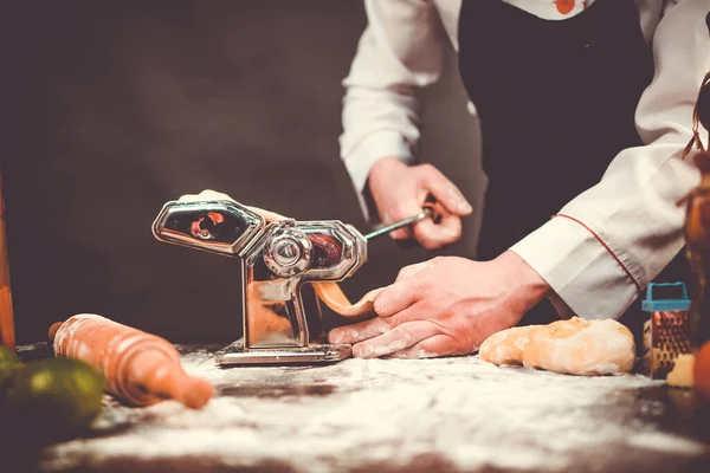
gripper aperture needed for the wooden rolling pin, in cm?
6.3

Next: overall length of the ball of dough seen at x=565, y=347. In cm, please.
15.8

